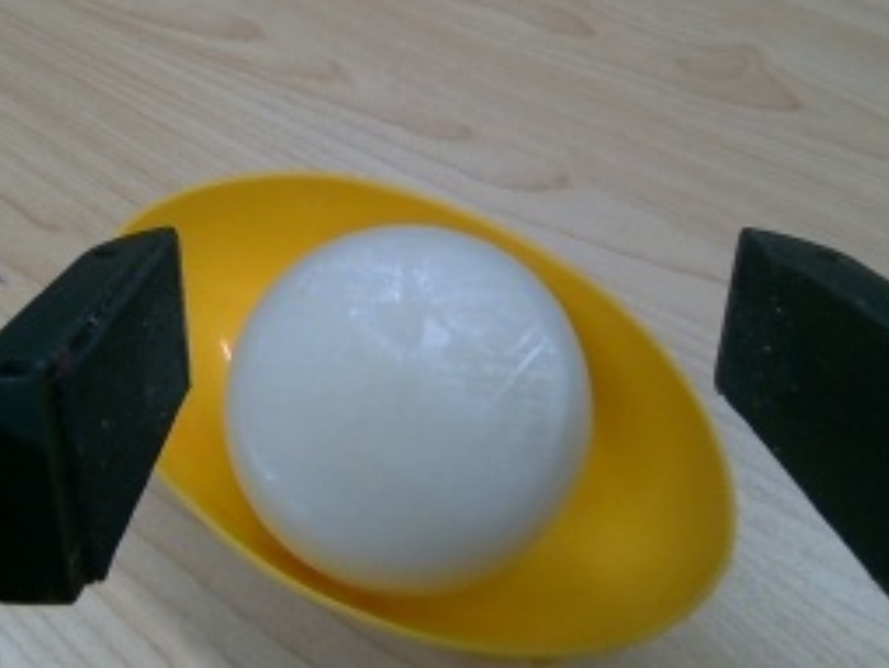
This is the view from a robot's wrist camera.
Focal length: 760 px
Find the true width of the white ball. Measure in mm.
62 millimeters
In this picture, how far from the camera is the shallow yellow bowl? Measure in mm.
130 millimeters
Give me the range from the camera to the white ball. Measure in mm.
125 millimeters
